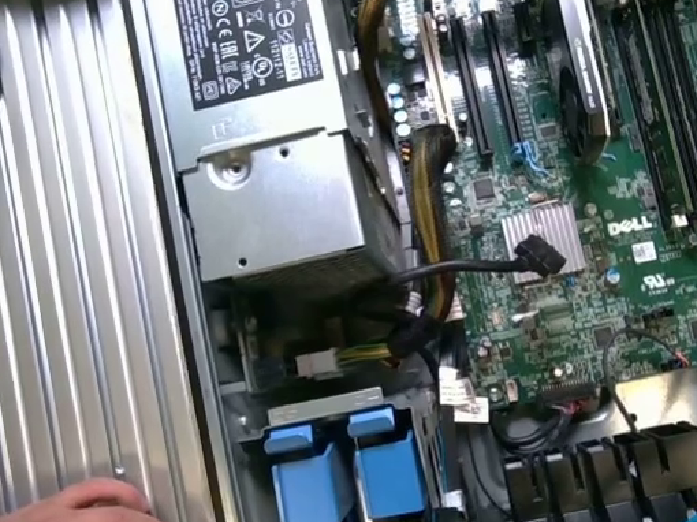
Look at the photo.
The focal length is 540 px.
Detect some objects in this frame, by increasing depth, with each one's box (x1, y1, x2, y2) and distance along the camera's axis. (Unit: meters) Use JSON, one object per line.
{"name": "black power cable", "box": [390, 260, 529, 284], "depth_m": 0.258}
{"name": "black power cable", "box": [491, 413, 571, 455], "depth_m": 0.321}
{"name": "silver heatsink", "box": [502, 202, 586, 284], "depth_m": 0.329}
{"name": "black memory slot", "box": [612, 15, 671, 228], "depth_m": 0.332}
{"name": "black memory slot", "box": [451, 18, 493, 159], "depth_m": 0.341}
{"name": "black memory slot", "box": [481, 11, 523, 146], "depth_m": 0.341}

